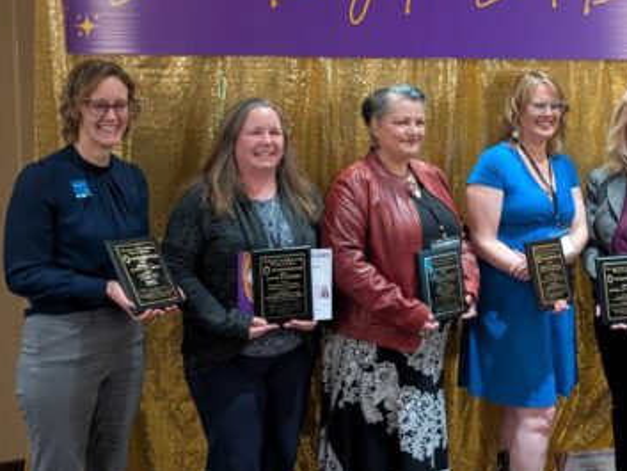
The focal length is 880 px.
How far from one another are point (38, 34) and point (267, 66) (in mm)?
662

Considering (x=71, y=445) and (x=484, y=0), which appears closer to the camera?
(x=71, y=445)

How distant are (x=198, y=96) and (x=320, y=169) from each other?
1.49 feet

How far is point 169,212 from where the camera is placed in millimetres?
2847

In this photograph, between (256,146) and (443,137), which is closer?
(256,146)

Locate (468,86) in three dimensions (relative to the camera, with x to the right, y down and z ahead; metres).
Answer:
(0.52, -0.51, 2.92)

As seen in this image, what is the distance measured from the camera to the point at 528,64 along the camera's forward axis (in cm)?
294

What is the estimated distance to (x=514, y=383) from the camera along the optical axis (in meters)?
2.70

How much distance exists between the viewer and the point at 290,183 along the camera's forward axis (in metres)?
2.62

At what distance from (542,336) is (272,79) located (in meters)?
1.17

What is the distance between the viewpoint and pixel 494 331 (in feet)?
8.92

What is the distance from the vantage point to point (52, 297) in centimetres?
225

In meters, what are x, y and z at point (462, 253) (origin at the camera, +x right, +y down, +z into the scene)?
(0.45, 0.05, 2.64)

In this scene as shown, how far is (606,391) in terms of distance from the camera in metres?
3.21

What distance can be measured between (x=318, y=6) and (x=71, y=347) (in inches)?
49.3

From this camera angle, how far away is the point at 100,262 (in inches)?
91.7

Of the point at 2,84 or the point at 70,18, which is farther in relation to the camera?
the point at 2,84

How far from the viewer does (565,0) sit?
9.50ft

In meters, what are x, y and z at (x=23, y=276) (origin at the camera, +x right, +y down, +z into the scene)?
(-0.70, 0.10, 2.26)

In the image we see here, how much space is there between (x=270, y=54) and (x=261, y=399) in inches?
41.3

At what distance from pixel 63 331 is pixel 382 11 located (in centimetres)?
136
